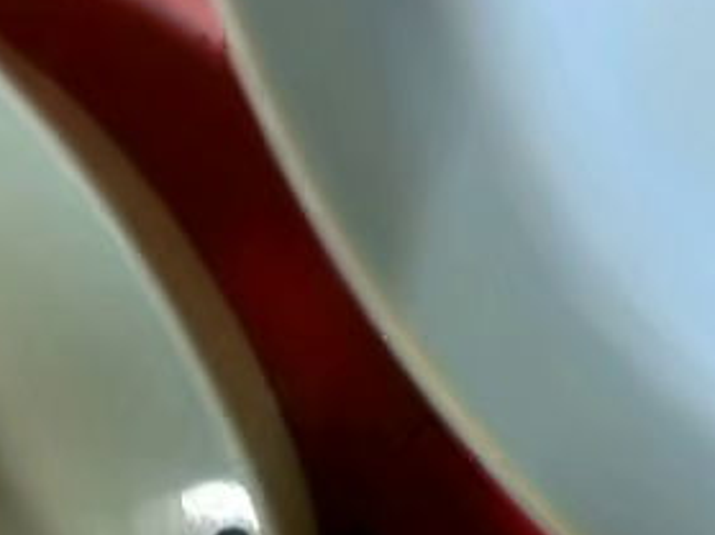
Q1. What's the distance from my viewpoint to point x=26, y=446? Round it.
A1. ~4 in

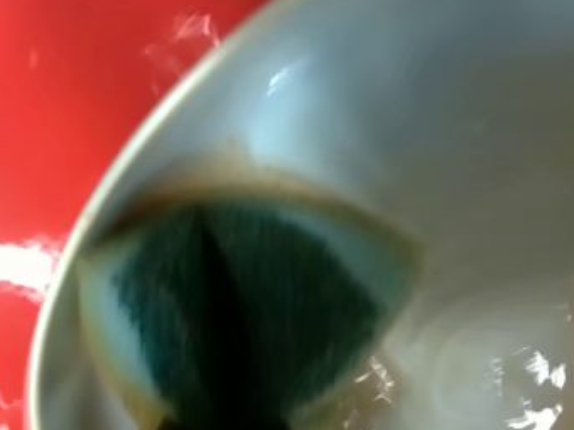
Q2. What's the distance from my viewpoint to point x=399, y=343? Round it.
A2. ~5 in

